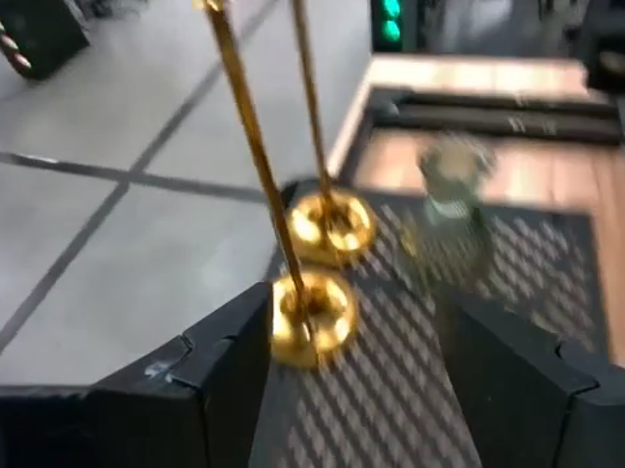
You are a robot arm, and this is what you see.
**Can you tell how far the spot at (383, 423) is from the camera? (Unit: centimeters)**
About 22 centimeters.

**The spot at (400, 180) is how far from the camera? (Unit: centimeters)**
About 52 centimeters.

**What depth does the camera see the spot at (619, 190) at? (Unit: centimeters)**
About 47 centimeters.

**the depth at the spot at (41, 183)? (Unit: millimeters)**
About 2048 millimeters.

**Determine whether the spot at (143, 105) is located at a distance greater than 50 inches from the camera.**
Yes.

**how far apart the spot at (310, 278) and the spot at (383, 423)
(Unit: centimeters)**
About 10 centimeters.

